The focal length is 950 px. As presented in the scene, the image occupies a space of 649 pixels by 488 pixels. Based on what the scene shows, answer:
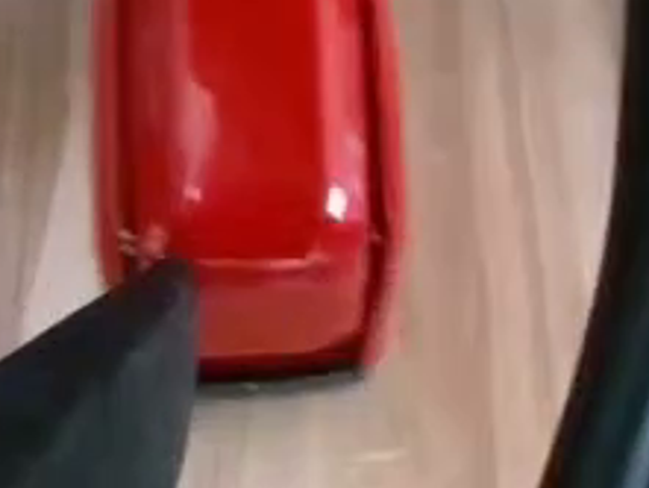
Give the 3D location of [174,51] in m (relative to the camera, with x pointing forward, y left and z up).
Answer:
(0.125, 0.020, 0.026)

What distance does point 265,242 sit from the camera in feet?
0.390

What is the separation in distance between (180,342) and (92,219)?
0.218ft

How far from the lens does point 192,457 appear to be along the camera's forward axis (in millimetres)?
143

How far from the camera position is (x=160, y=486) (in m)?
0.095

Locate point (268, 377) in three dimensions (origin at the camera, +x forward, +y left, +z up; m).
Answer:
(0.147, 0.008, -0.020)

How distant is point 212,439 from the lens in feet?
0.473

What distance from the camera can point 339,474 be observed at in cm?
14.3

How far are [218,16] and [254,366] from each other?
52 mm

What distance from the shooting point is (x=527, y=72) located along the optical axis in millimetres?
179

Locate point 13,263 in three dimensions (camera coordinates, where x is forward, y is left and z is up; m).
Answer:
(0.154, 0.050, -0.003)

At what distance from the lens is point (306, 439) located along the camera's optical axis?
0.476ft

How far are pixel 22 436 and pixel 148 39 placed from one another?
7.2 cm

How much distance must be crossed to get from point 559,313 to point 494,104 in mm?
42

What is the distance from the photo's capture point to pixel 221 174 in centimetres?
12.0

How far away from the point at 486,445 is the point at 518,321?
2.1 centimetres

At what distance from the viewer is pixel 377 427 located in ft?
0.481
